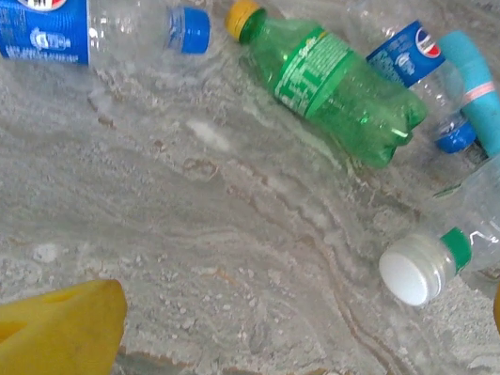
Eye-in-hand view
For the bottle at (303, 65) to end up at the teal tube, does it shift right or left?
right

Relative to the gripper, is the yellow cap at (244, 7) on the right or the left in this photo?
left

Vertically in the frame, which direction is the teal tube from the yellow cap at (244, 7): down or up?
down

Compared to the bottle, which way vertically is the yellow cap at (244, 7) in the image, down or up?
up

